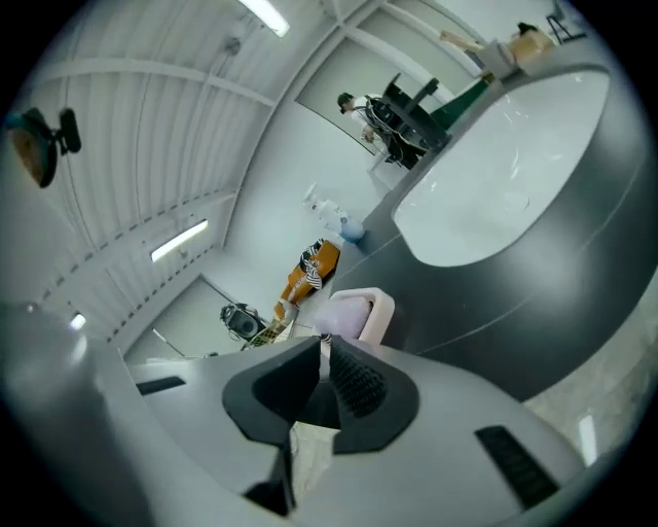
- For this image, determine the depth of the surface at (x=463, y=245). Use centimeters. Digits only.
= 12.1
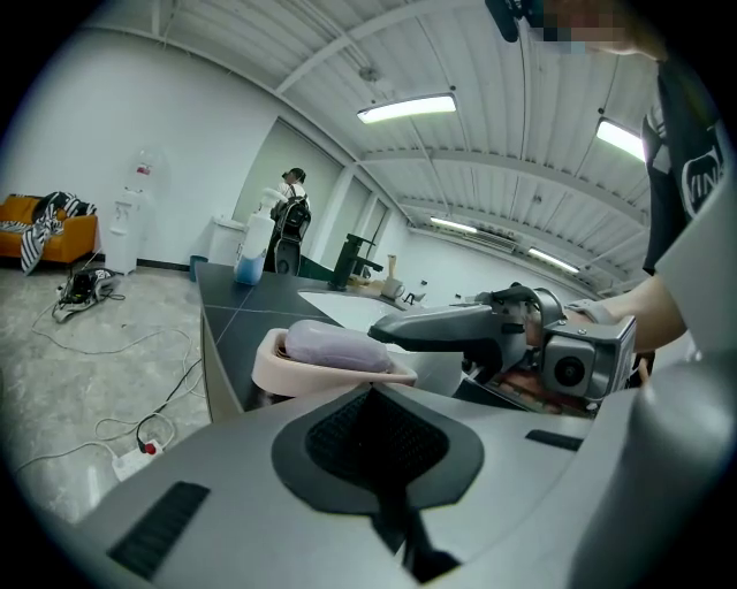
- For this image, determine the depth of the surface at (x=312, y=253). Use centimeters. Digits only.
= 337.5
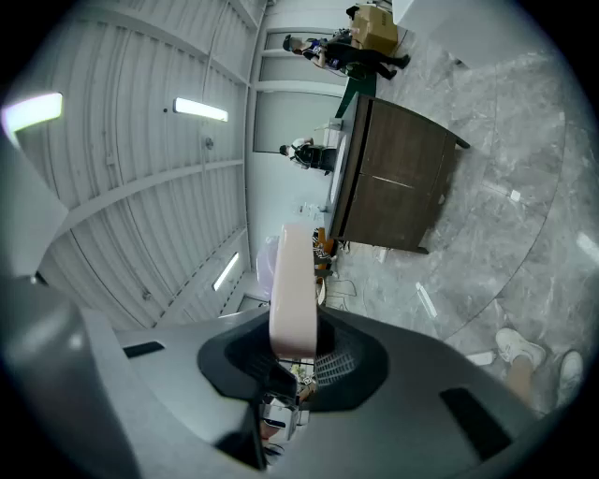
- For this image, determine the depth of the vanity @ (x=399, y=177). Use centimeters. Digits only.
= 63.4
